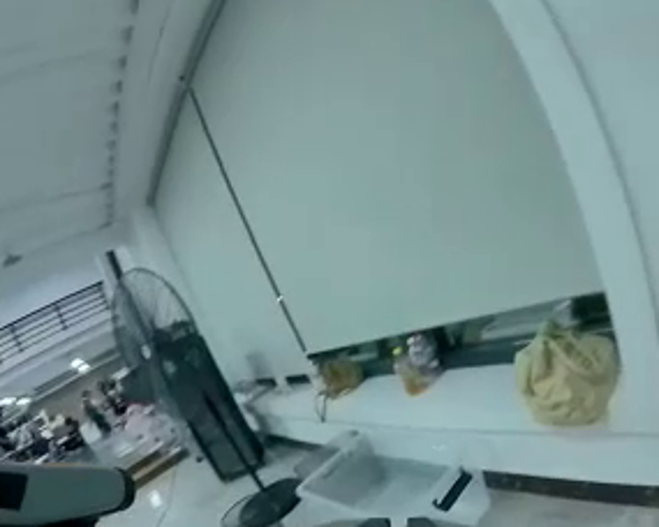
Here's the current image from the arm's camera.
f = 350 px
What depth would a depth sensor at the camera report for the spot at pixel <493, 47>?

around 2.8 ft

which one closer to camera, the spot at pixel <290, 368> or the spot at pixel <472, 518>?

the spot at pixel <472, 518>

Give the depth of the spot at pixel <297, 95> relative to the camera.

around 5.0 ft

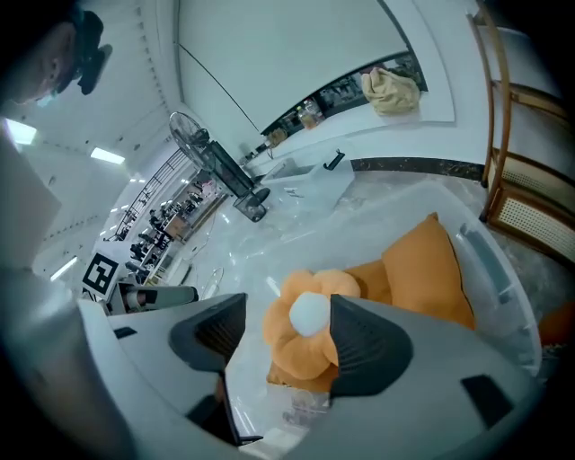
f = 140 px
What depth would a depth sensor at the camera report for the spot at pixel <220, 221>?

around 7.6 ft

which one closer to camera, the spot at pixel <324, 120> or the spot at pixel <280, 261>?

the spot at pixel <280, 261>

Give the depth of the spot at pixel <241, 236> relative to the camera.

around 4.4 ft

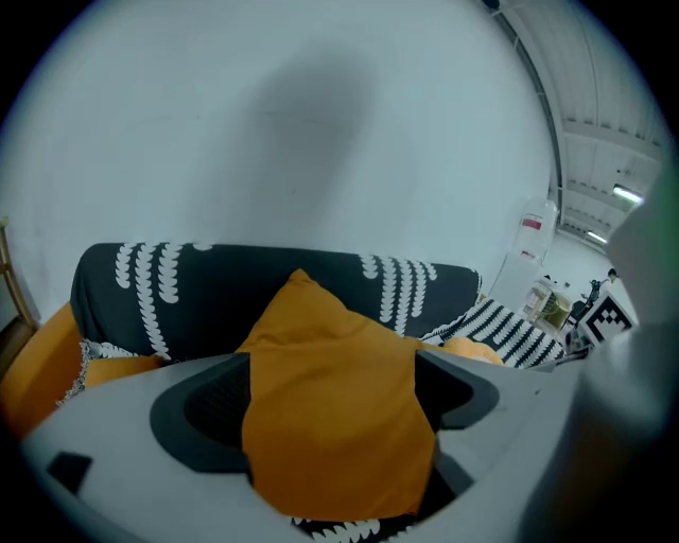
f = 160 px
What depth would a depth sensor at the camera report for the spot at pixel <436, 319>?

around 1.8 ft

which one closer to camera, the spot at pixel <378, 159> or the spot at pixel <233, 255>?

the spot at pixel <233, 255>

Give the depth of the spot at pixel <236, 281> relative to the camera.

around 0.9 ft

